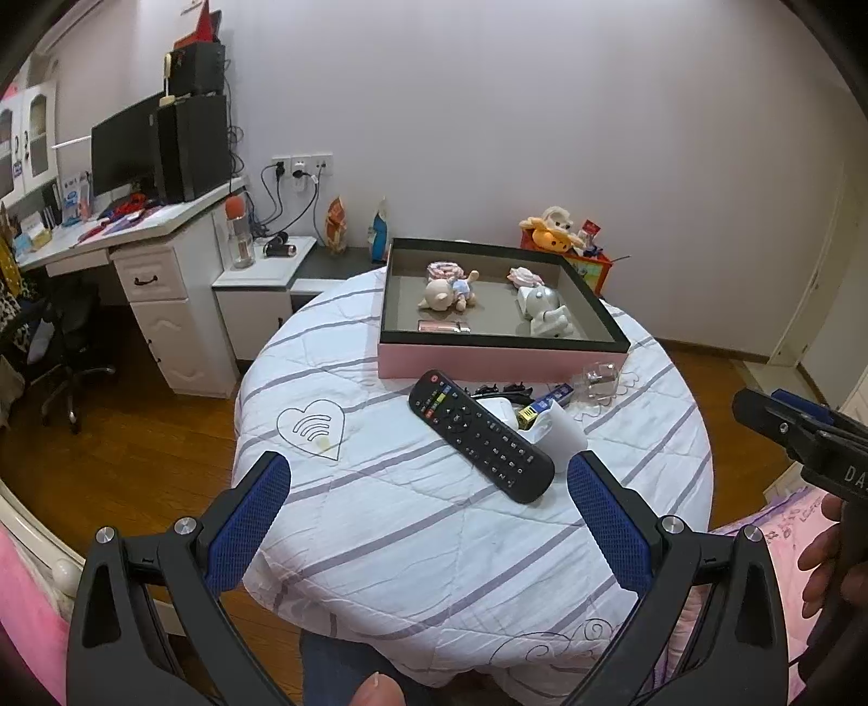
Is the black remote control at [514, 464] less than 3 in wide from edge to edge?
Yes.
Relative to the black remote control at [514, 464], is the pink box at [498, 349] up or down in the image?
Up.
